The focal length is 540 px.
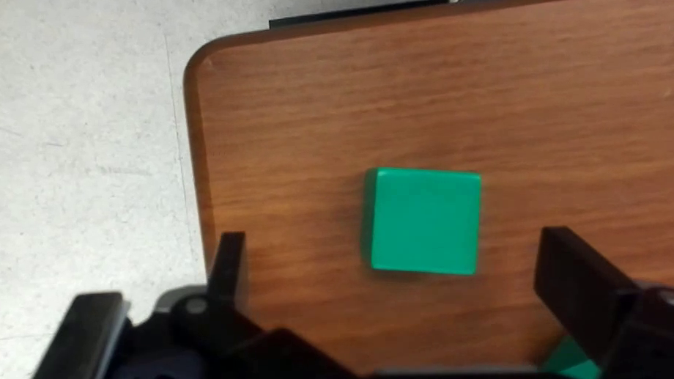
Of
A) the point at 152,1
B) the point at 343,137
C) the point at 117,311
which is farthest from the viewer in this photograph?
the point at 152,1

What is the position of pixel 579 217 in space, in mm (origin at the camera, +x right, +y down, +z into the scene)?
(83, 10, 191)

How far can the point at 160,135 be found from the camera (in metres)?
0.931

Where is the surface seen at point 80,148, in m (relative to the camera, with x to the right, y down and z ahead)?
(-0.458, -0.073, 0.931)

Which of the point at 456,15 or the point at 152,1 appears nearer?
the point at 456,15

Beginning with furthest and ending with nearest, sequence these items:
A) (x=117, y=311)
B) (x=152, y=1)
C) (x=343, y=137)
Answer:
(x=152, y=1) → (x=343, y=137) → (x=117, y=311)

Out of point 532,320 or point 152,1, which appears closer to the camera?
point 532,320

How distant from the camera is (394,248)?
0.160 meters

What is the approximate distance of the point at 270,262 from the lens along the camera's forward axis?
0.615 ft

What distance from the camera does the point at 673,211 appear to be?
0.628 feet

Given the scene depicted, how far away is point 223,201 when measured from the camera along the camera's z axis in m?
0.187

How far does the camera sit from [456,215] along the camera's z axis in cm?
15.9

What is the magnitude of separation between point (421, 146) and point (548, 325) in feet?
0.249

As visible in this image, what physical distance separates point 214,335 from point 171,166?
87.6 cm

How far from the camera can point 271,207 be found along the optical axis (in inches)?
7.37

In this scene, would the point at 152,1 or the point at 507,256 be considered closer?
the point at 507,256

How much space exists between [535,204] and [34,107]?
97.2 cm

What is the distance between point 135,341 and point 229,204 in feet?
0.273

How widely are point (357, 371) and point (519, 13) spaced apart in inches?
5.34

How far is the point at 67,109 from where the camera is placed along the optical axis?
0.931 m

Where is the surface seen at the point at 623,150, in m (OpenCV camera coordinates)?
(0.097, -0.013, 0.191)

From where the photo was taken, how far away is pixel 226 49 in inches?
7.32

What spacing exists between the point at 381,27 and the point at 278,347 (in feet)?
0.423
